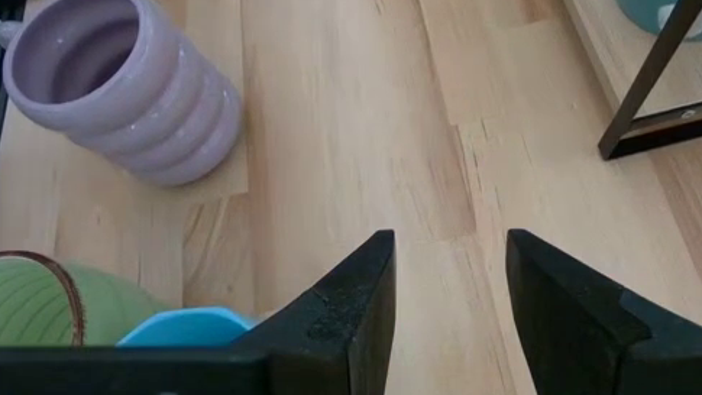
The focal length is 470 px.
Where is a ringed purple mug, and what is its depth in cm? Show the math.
Pixel: (112, 81)
Opposite edges: (74, 141), (181, 33)
Size in the image = sqrt((181 - 74)^2 + (141 - 33)^2) = 152 px
Physical size: about 7.9 cm
Distance = focal length * physical size / size in the image = 470 * 7.9 / 152 = 24.4 cm
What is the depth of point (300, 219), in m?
0.298
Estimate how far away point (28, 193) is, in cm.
33.4
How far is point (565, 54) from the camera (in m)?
0.319
